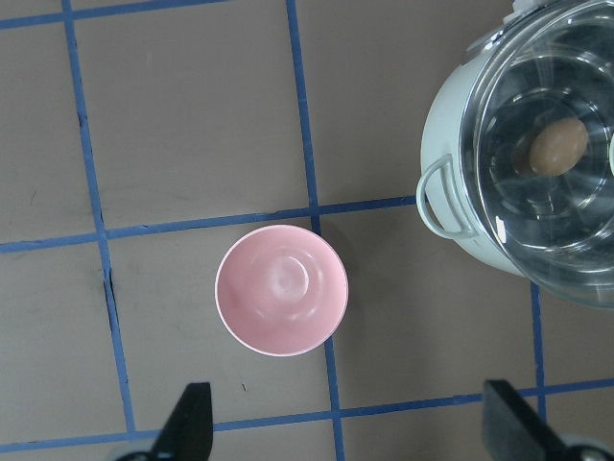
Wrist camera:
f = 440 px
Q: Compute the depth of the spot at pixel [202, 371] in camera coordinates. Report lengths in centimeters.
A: about 51 cm
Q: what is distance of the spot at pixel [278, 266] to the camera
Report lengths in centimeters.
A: about 49 cm
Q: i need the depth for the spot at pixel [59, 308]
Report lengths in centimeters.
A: about 50 cm
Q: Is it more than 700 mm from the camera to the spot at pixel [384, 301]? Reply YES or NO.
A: NO
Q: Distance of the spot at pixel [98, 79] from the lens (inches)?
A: about 19 in
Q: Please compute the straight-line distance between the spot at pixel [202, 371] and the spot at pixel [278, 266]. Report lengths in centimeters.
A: about 15 cm
